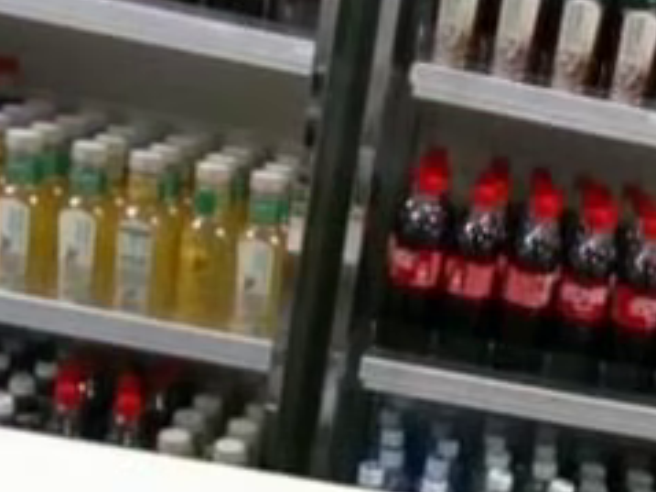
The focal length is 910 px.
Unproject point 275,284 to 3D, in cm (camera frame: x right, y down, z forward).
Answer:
(-5.9, 4.8, 115.0)

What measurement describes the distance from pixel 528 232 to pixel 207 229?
0.392 meters

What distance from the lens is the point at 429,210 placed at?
3.635ft

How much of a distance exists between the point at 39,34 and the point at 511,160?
0.709 metres

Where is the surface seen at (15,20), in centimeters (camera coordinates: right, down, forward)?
(-43.5, -31.8, 145.9)

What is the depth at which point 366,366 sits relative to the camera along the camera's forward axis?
1100 mm

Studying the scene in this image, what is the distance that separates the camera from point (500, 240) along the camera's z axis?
1113 millimetres

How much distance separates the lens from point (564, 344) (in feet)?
3.659

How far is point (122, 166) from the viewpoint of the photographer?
3.951 ft

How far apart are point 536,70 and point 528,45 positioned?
38mm

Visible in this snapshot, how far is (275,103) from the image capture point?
141.6 centimetres

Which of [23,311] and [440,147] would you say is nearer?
[23,311]

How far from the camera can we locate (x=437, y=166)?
3.746 feet

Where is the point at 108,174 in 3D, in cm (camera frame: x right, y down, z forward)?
(-25.7, -8.3, 119.2)

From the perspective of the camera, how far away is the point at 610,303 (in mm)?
1101

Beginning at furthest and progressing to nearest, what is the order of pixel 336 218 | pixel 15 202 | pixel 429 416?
pixel 429 416, pixel 15 202, pixel 336 218

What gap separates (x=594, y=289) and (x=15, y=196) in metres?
0.706

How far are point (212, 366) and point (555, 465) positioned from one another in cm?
52.3

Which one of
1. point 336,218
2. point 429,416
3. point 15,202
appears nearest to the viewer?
point 336,218

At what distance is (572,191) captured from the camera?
1.331 m

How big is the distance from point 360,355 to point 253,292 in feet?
0.510

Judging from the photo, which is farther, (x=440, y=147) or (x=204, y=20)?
(x=440, y=147)
